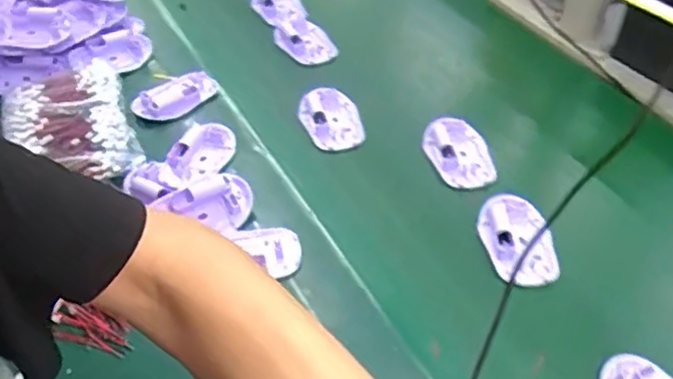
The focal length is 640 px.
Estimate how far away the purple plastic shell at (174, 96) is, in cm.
70.8
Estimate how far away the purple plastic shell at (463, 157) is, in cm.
66.0
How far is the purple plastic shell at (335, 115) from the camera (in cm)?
69.6
